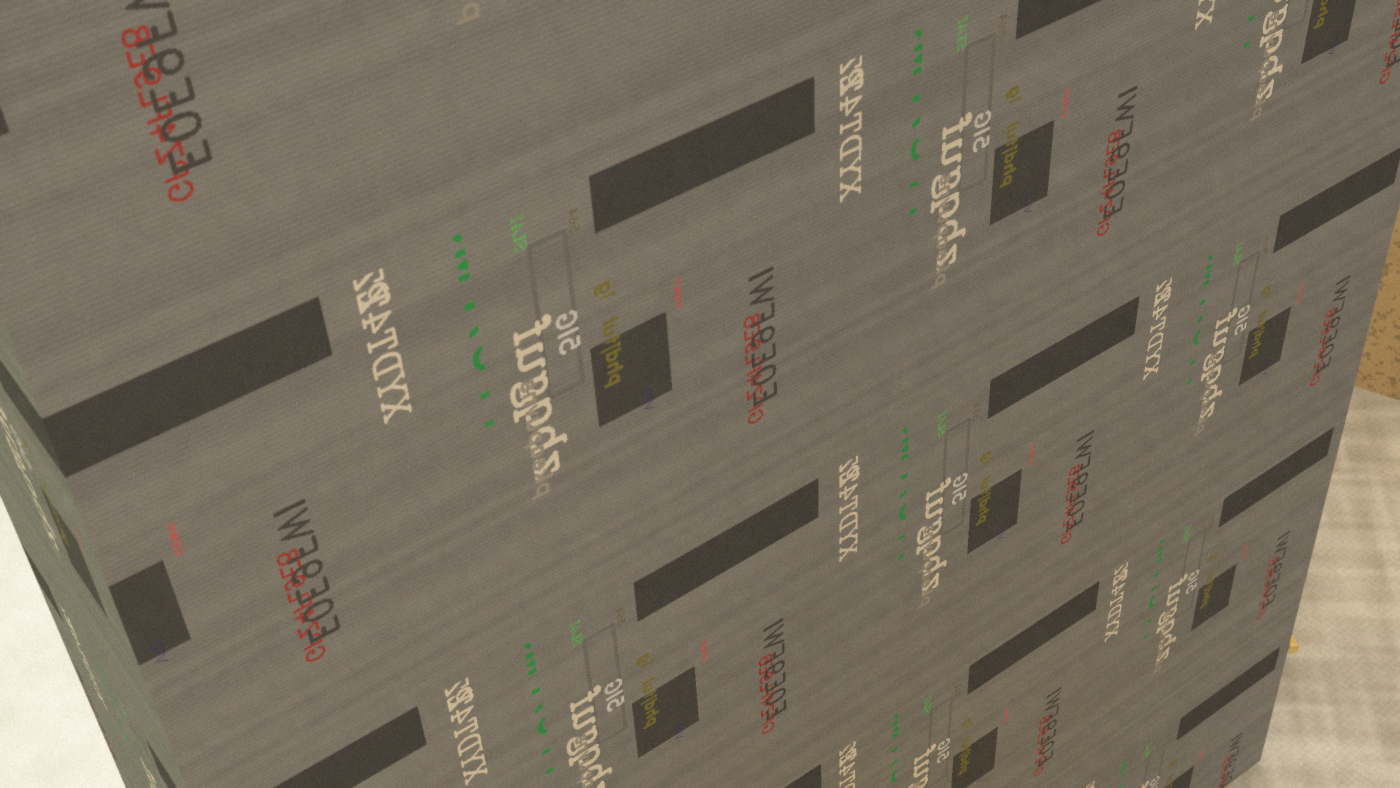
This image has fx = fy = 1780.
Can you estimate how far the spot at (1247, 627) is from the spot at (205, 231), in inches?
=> Roughly 10 in in a straight line.
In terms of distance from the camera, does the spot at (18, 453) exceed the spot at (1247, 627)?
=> No
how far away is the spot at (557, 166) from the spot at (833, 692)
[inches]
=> It's about 4 in.
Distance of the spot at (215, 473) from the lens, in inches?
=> About 7 in from the camera.
